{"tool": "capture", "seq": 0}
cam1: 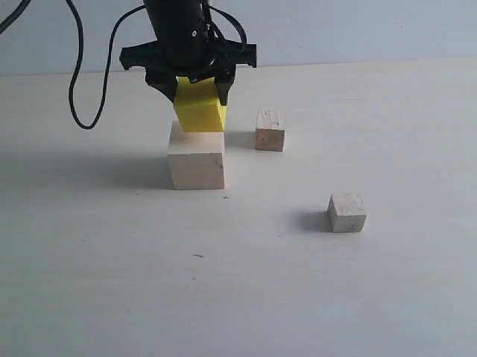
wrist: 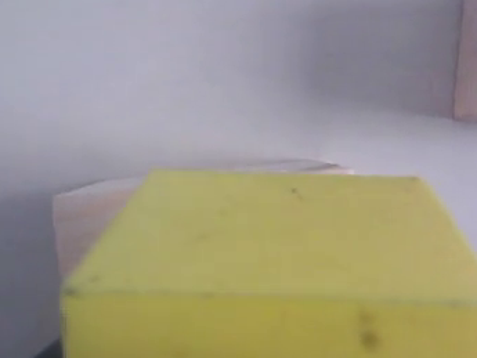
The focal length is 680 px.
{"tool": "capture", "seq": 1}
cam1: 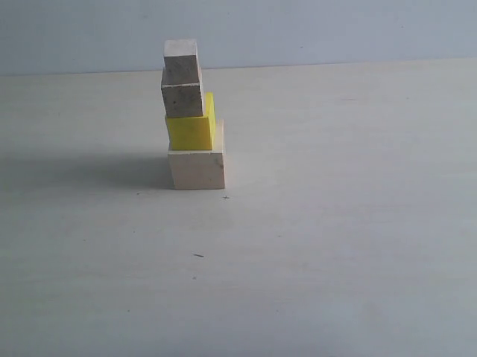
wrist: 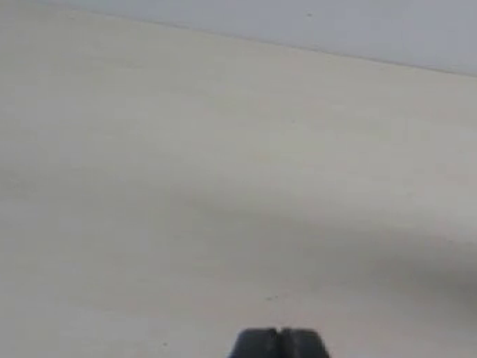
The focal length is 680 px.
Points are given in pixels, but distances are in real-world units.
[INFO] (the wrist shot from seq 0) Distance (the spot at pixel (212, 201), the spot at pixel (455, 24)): 7.2 inches
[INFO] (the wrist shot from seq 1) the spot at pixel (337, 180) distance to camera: 18.9 inches
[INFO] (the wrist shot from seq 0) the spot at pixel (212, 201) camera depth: 4.4 inches
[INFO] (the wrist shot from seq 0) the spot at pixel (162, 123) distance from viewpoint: 10.2 inches
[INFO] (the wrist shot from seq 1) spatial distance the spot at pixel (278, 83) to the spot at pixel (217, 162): 5.6 inches
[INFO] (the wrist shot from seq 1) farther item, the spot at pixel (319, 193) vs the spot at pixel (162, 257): the spot at pixel (319, 193)
